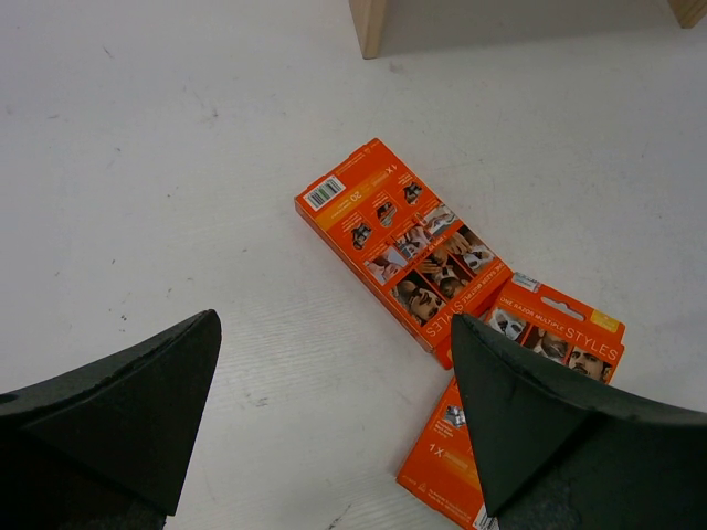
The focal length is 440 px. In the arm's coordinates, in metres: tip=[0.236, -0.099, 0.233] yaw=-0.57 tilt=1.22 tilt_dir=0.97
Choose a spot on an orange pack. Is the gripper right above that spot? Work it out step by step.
Orange pack: pixel (413, 253)
Spot straight below the gripper: (325, 377)
Error right in the picture ~ 0.070 m
Error up in the picture ~ 0.101 m
Picture right, in the arm's axes = (cos(yaw), sin(yaw)) = (cos(-0.57), sin(-0.57)) = (0.842, -0.540)
Picture up, in the arm's axes = (-sin(yaw), cos(yaw)) = (0.540, 0.842)
Move = error right * picture right + error up * picture up = 0.070 * (0.842, -0.540) + 0.101 * (0.540, 0.842) = (0.113, 0.047) m
Target = tip + move = (0.236, -0.099) + (0.113, 0.047) = (0.349, -0.052) m
Length of the move = sqrt(0.113**2 + 0.047**2) = 0.122 m
Lined up (within 0.02 m)? 0.122 >= 0.02, so no
